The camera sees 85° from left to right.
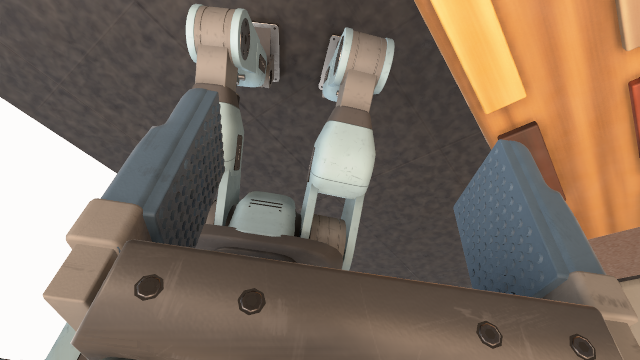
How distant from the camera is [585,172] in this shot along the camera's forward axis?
1.721 ft

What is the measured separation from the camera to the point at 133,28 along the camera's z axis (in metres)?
1.301

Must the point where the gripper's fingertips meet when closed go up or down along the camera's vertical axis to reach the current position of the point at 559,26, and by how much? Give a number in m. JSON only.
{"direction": "up", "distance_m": 0.157}

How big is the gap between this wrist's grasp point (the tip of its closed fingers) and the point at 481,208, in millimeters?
50

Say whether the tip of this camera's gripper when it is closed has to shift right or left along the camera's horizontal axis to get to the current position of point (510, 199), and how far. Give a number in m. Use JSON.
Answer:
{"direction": "right", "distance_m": 0.047}

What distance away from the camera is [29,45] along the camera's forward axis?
138.5 centimetres

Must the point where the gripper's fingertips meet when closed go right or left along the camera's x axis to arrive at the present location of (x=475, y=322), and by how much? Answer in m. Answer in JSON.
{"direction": "right", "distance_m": 0.017}

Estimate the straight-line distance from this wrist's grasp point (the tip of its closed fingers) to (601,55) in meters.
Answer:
0.429

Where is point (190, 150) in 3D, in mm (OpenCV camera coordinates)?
(-36, -8, 96)

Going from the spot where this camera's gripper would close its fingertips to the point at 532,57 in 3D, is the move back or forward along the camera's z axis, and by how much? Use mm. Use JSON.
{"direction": "forward", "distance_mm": 275}

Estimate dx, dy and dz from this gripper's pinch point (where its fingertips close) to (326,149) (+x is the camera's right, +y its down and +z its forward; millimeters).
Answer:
(3, -57, 631)

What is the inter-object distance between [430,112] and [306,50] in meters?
0.573

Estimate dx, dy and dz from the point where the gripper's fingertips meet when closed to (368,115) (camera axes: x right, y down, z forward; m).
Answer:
(0.100, -0.139, 0.671)

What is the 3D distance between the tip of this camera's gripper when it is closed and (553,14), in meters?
0.375

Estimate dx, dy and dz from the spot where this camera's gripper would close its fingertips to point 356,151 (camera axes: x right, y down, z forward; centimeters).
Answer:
(6.9, -5.3, 63.5)

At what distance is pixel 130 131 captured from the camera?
5.482 ft

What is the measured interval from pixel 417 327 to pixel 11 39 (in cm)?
188.5

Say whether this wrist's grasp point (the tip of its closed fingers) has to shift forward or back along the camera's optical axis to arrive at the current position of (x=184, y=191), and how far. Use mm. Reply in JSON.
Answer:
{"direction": "back", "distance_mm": 36}

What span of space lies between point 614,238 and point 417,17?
172.7 centimetres

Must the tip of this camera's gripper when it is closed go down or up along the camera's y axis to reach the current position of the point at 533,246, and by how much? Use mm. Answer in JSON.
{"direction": "down", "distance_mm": 27}
